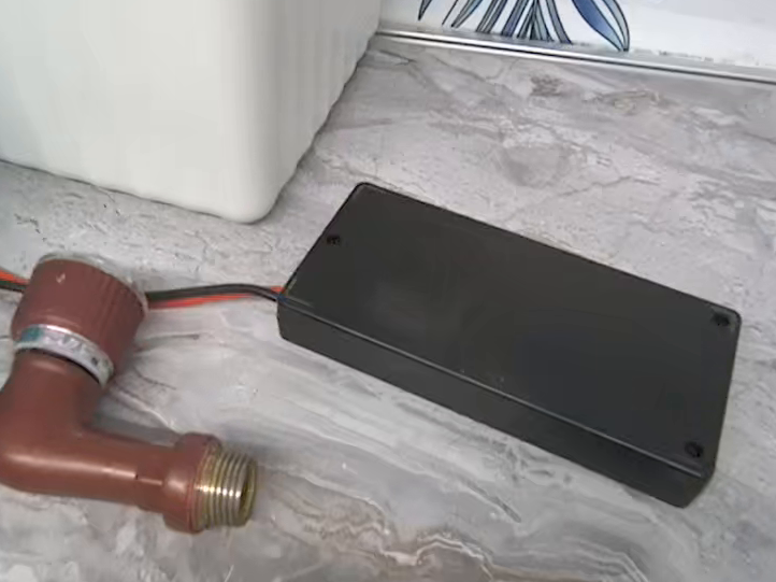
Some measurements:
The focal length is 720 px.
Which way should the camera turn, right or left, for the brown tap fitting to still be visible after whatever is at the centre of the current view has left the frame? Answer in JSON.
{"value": "left"}

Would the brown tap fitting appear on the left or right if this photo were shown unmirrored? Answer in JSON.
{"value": "left"}

